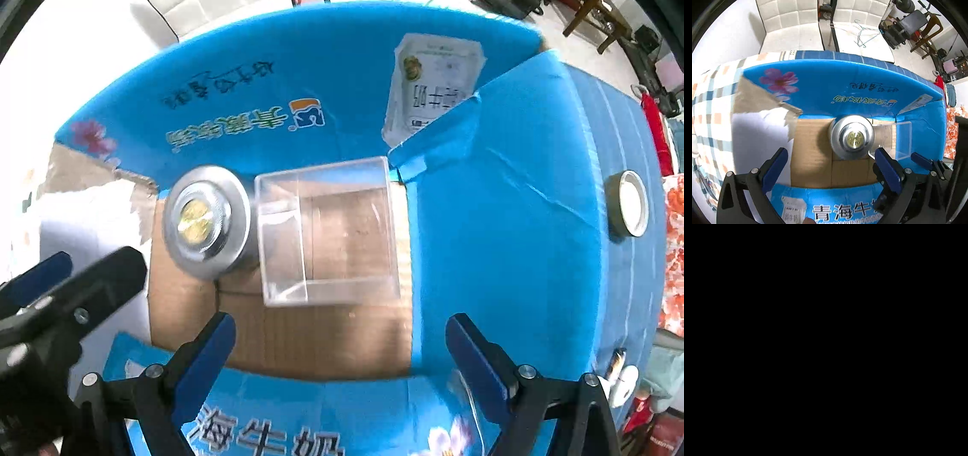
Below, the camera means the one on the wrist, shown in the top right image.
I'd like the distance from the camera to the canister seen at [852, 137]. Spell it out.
Fifteen centimetres.

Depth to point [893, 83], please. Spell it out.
Eleven centimetres.

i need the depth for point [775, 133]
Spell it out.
Sixteen centimetres.

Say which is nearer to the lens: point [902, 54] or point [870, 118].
Point [870, 118].

